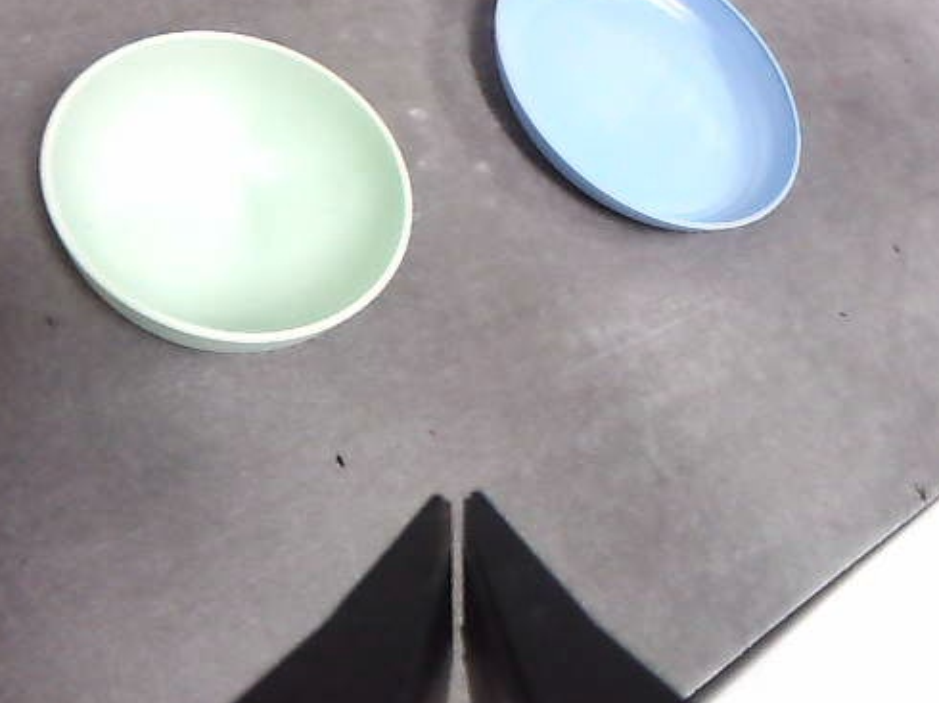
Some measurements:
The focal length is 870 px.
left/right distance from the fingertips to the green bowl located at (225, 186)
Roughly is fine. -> 4 inches left.
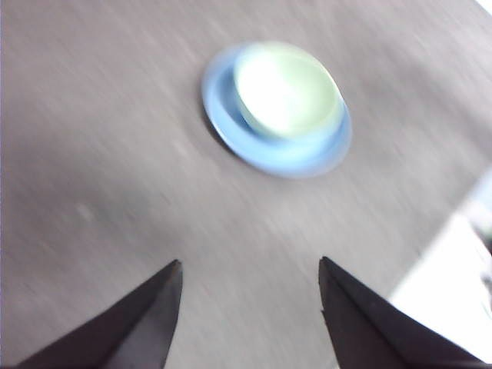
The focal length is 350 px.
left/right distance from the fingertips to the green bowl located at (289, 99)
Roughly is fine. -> 2 inches right.
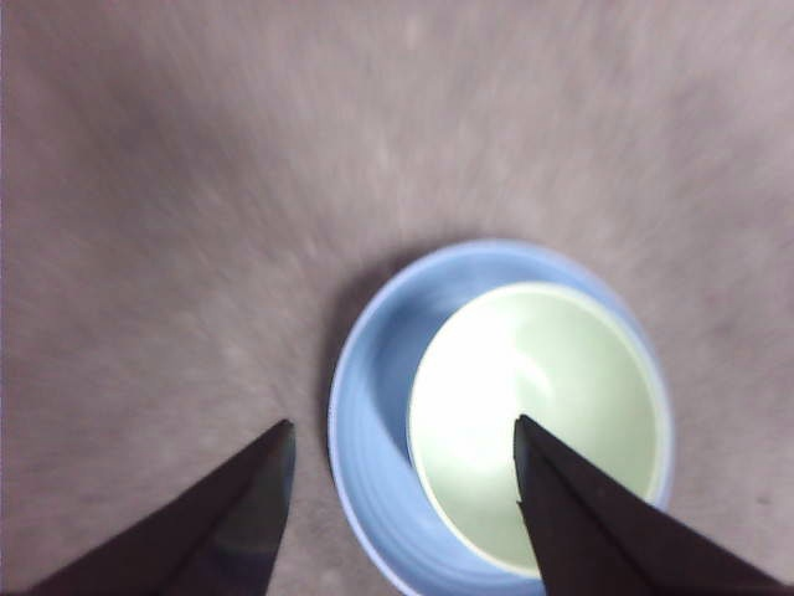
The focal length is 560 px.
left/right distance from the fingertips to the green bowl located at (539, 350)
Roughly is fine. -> 3 inches right.
